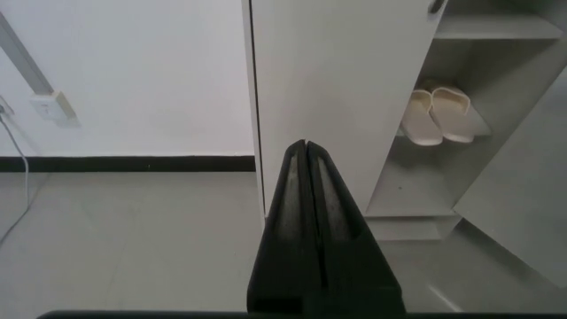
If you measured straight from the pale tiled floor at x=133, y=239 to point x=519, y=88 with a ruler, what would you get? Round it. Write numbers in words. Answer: thirty-eight inches
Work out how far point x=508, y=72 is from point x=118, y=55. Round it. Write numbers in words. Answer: thirty-three inches
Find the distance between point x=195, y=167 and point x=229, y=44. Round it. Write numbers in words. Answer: seventeen inches
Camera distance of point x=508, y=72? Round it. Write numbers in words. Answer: twenty-two inches
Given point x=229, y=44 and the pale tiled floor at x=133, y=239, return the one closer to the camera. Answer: point x=229, y=44
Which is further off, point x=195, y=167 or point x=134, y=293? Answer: point x=195, y=167
